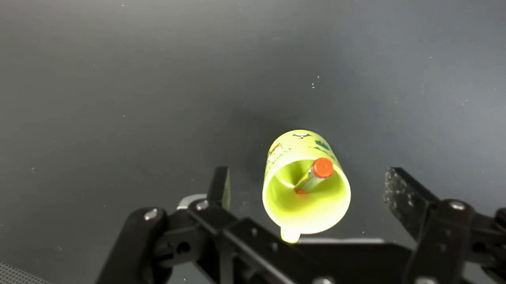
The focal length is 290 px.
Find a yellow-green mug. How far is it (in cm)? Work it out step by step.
Position in the image: (306, 213)
Opposite edges: (278, 137), (323, 230)
Span in the image = sqrt((323 - 278)^2 + (230 - 137)^2) = 103 px
Actual span ≈ 12.1 cm
Depth = focal length * actual span / span in the image = 290 * 12.1 / 103 = 34.1 cm
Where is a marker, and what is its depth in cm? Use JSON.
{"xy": [320, 170], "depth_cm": 25.6}
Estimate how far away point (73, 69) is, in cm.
36.7
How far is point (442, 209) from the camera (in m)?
0.113
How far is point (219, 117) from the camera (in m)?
0.372
